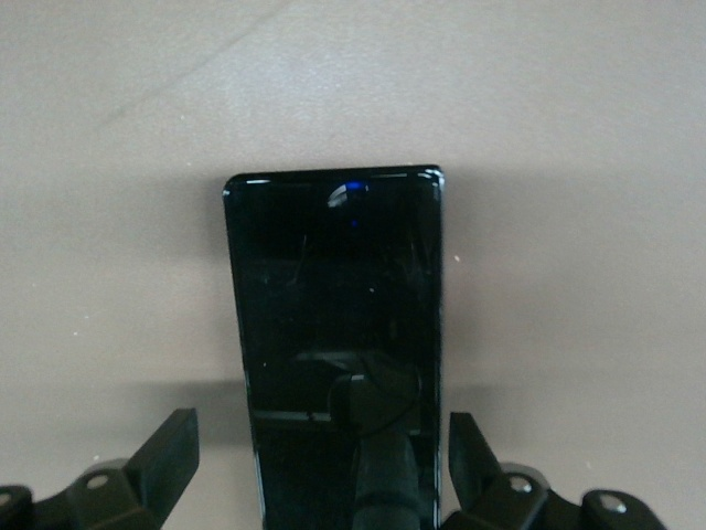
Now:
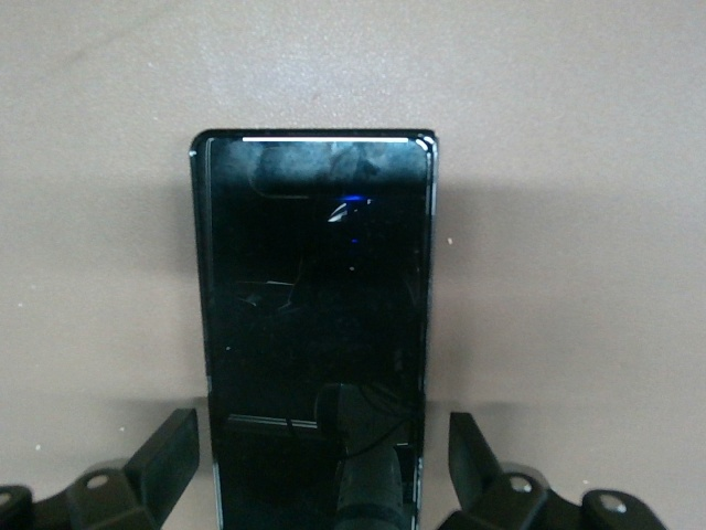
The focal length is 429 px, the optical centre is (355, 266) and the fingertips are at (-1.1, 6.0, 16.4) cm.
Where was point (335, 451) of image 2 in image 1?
[351, 440]
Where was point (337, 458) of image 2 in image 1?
[353, 446]
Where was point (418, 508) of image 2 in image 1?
[439, 492]
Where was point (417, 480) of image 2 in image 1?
[435, 464]
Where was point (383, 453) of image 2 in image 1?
[396, 441]
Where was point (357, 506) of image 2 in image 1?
[374, 494]
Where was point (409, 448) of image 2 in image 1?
[423, 436]
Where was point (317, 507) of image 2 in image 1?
[339, 494]
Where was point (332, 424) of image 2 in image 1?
[345, 417]
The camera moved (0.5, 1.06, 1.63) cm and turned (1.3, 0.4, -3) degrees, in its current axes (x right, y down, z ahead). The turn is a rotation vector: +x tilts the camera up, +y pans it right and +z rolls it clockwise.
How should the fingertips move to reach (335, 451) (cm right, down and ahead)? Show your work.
Same point in image 1: (351, 440)
Lens distortion: small
With the camera's turn undone = (351, 440) rotated by (-1.3, -0.4, 3) degrees = (339, 451)
Disparity in x = 339 - 335 = 4 px, too small to triangulate
Estimated depth ≈ 14.4 cm
Right of the camera = (x - centre x) · depth / focal length = (335 - 355) · 14.4 / 429 = -0.7 cm
Down from the camera = (y - centre y) · depth / focal length = (451 - 266) · 14.4 / 429 = 6.2 cm
Offset = (right, down, depth) - fingertips = (-0.7, 6.2, 14.4) - (-1.1, 6.0, 16.4) = (0.4, 0.2, -2.0) cm
Between the fingers? yes
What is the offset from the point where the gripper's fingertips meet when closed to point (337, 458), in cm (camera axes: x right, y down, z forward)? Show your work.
Same point in image 1: (353, 446)
Lens distortion: small
With the camera's turn undone = (353, 446) rotated by (-1.3, -0.4, 3) degrees = (340, 457)
Disparity in x = 340 - 337 = 3 px, too small to triangulate
Estimated depth ≈ 14.5 cm
Right of the camera = (x - centre x) · depth / focal length = (337 - 355) · 14.5 / 429 = -0.6 cm
Down from the camera = (y - centre y) · depth / focal length = (458 - 266) · 14.5 / 429 = 6.5 cm
Offset = (right, down, depth) - fingertips = (-0.6, 6.5, 14.5) - (-1.1, 6.0, 16.4) = (0.5, 0.5, -1.9) cm
Between the fingers? yes
